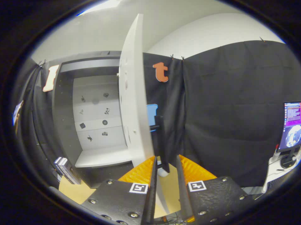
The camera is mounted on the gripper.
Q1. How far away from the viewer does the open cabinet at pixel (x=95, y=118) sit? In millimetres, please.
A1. Approximately 701 millimetres.

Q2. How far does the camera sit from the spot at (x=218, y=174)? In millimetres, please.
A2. Depth: 791 millimetres.

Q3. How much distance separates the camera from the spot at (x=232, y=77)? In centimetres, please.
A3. Roughly 68.5 centimetres from the viewpoint.

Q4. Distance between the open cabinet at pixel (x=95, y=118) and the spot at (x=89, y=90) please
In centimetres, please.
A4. Roughly 25.6 centimetres.

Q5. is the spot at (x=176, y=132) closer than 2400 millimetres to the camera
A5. Yes

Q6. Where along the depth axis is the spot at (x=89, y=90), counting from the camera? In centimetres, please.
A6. The depth is 69.9 centimetres.

